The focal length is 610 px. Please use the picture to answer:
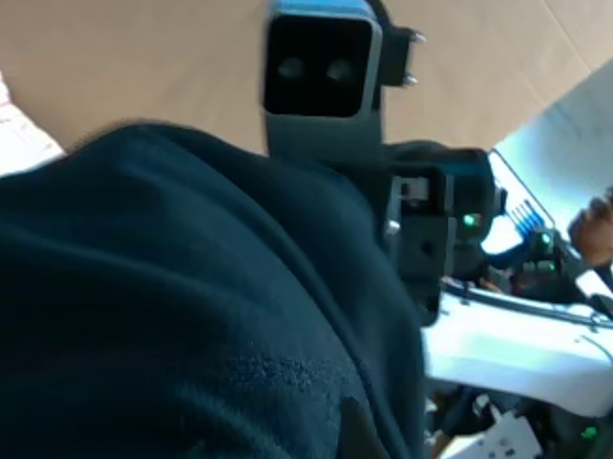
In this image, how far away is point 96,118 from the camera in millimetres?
875

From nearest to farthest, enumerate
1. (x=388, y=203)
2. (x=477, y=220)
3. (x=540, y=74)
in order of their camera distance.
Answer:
1. (x=388, y=203)
2. (x=477, y=220)
3. (x=540, y=74)

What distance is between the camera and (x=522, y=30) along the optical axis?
0.866 metres

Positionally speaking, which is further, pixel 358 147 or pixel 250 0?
pixel 250 0

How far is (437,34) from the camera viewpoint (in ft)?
2.817

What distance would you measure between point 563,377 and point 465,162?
16.5 cm

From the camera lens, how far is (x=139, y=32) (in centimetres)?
82.5

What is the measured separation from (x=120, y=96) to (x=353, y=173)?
0.705 metres

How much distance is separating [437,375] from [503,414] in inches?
4.73

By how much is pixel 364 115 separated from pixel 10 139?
2.020ft

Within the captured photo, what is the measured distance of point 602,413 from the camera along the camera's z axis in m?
0.404

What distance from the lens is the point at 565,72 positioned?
35.47 inches

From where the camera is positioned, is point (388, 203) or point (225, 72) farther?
point (225, 72)

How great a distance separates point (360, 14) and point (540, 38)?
0.752m

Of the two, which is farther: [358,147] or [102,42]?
[102,42]

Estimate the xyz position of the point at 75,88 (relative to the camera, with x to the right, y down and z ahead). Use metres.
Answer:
(-0.330, -0.201, 0.854)

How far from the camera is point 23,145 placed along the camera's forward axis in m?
0.739

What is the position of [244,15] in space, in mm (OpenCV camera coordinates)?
(-85, -293, 826)

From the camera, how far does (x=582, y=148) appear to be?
3935 millimetres

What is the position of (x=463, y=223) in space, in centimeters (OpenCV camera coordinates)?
(8.2, -0.3, 32.1)

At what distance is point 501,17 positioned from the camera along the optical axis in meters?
0.855

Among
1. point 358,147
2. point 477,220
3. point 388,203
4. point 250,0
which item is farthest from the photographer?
point 250,0
